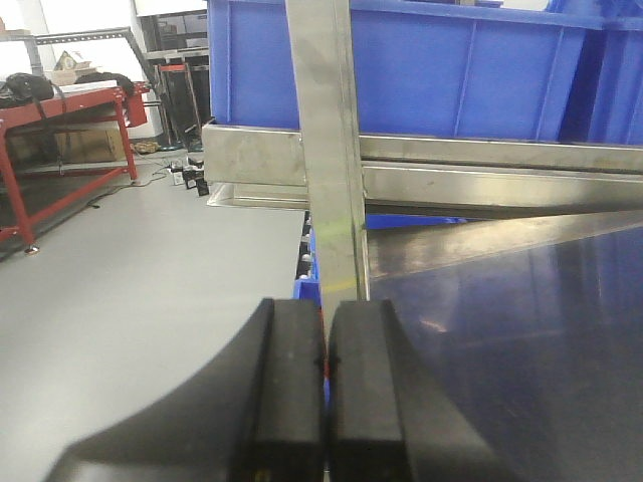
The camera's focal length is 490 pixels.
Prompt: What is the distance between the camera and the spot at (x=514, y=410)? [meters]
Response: roughly 0.310m

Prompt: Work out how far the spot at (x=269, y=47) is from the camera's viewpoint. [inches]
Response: roughly 24.1in

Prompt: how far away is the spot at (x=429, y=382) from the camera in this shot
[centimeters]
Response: roughly 8.5cm

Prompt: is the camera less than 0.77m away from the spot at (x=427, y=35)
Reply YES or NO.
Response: YES

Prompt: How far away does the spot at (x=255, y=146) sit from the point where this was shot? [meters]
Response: roughly 0.603m

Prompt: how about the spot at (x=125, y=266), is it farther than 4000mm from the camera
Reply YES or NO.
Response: NO

